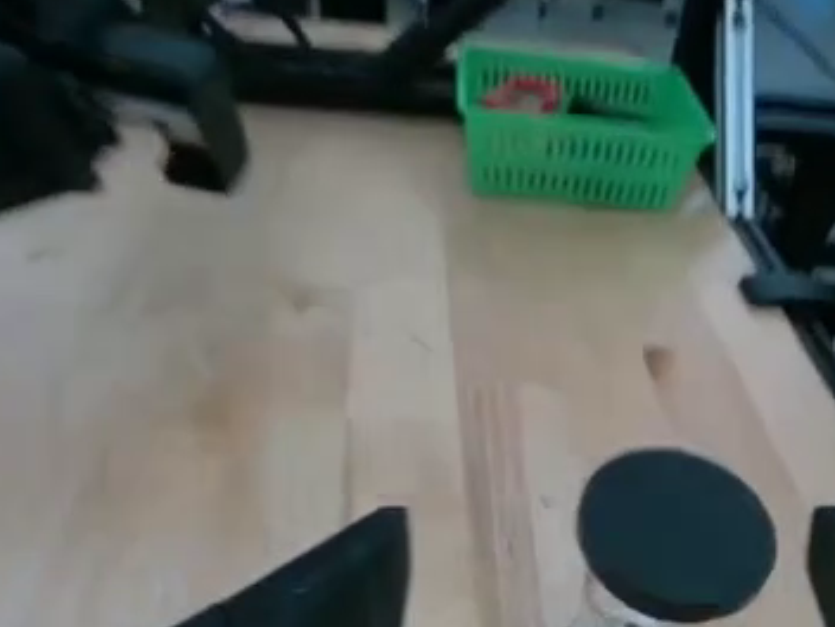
- Does the black round cap @ (674,523) measure less than 3 centimeters from side to side?
- no
